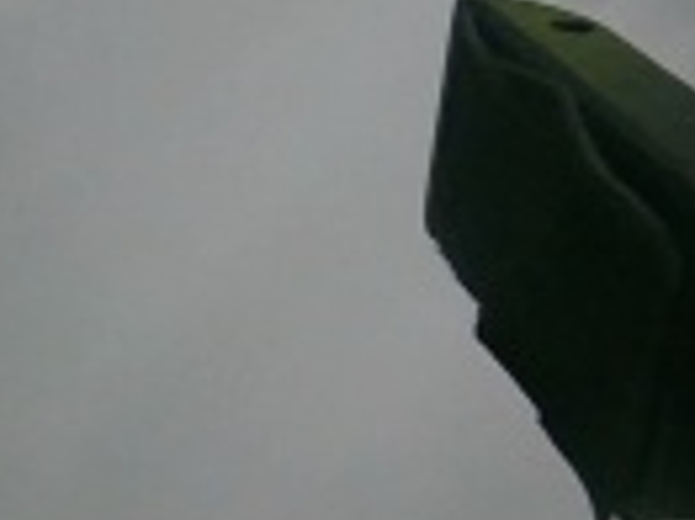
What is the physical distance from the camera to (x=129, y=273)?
215 millimetres

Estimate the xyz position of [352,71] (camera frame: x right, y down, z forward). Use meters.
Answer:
(0.001, -0.037, 0.232)

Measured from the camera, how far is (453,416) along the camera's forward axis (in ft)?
0.768

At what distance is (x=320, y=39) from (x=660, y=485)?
15.3 cm

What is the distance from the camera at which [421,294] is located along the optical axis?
9.19 inches

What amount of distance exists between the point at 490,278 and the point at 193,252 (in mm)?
120

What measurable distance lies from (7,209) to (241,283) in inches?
1.82

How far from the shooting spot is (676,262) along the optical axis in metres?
0.084

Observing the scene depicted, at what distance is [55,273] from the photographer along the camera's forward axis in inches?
8.27

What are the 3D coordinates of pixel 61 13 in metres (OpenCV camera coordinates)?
(-0.054, -0.047, 0.213)

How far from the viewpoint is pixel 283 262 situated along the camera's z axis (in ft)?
0.737

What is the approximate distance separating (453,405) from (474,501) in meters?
0.018

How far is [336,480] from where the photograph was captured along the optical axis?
0.226 m

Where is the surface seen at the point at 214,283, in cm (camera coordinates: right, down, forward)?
(-2.5, 0.5, 22.0)

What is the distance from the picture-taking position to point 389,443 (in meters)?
0.229

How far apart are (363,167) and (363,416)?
0.047 m

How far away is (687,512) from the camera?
0.303ft
